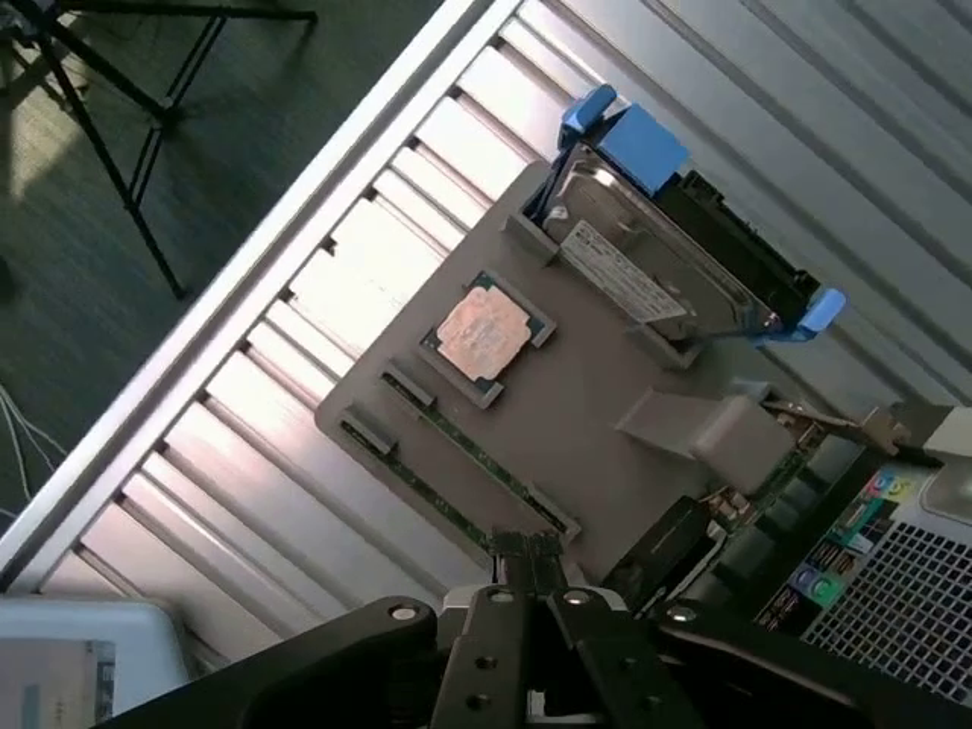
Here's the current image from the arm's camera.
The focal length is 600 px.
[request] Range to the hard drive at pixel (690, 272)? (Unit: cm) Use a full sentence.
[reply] In camera coordinates, the hard drive at pixel (690, 272) has a depth of 22.3 centimetres.
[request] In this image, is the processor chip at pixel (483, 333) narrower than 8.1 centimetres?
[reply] yes
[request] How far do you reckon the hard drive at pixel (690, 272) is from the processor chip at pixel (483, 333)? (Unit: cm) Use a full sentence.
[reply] Measured point to point, the hard drive at pixel (690, 272) and the processor chip at pixel (483, 333) are 14.2 centimetres apart.
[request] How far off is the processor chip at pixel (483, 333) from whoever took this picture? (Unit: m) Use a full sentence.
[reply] Measured from the camera, the processor chip at pixel (483, 333) is 0.341 metres away.
